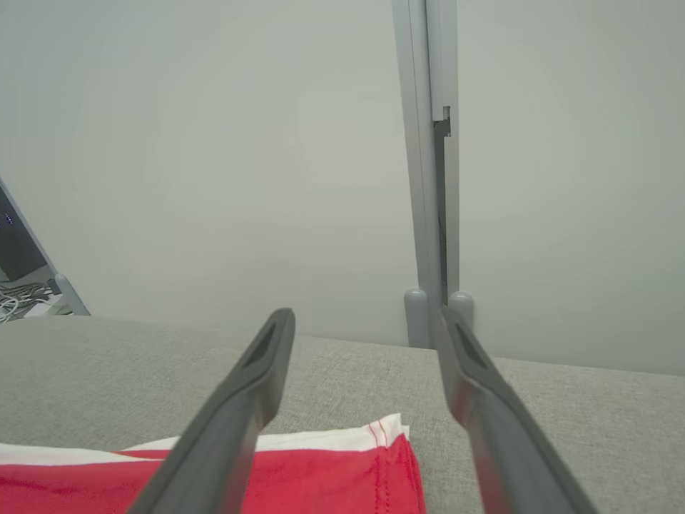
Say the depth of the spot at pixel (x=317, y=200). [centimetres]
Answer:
57.5 centimetres
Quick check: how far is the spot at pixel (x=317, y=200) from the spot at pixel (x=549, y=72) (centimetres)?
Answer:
34.5 centimetres
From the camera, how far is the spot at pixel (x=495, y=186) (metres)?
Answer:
0.457 metres
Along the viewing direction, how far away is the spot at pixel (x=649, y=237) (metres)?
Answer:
0.408 metres
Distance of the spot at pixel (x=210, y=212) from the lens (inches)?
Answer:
26.5 inches
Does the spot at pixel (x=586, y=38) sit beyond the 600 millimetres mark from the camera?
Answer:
No
